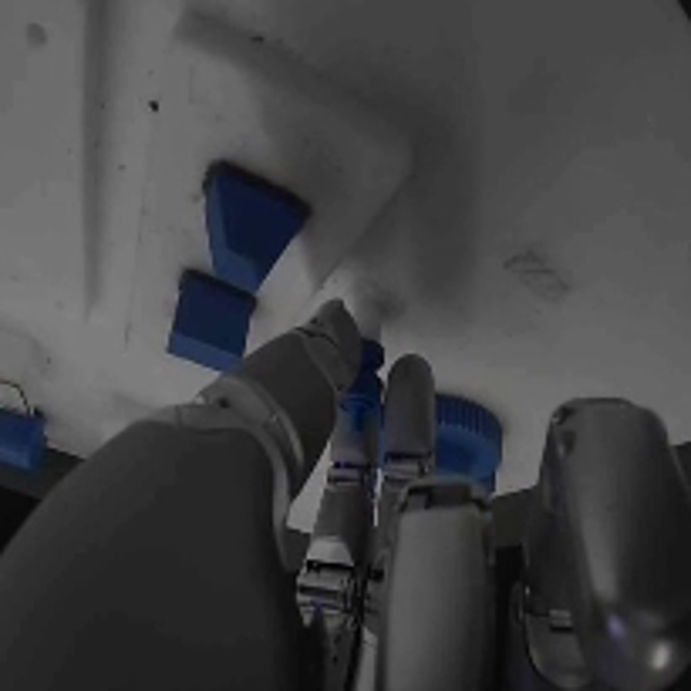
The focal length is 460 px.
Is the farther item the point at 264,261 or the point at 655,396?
the point at 655,396

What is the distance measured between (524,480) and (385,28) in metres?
0.181

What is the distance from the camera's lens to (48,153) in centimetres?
9.0

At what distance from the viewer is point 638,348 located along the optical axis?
13.0cm

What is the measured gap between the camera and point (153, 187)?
0.326 feet

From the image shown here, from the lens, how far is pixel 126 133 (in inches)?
3.83

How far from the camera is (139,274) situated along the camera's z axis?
12.4 centimetres

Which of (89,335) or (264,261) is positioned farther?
(89,335)

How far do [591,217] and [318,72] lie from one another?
0.065 m

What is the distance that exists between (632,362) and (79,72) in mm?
158

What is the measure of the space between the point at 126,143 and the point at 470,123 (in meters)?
0.076

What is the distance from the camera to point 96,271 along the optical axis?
0.134 metres

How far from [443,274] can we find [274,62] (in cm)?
6.3

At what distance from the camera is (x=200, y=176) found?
0.097m

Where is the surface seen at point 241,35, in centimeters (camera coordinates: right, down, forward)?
(-1.7, -4.8, 8.0)

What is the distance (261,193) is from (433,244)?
45 mm

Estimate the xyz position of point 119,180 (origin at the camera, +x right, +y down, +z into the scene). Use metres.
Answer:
(-0.056, -0.037, 0.108)

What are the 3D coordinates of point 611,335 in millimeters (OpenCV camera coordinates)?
(79, -6, 128)

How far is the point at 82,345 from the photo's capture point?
0.177 m

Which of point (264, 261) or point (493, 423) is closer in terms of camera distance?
point (264, 261)

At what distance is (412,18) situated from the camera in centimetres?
7.6
